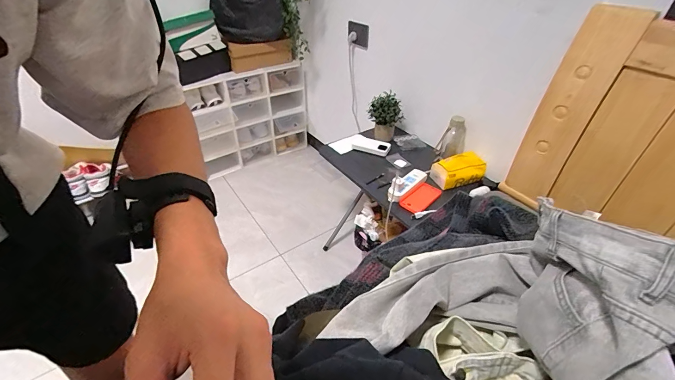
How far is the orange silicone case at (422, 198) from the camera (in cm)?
104.8
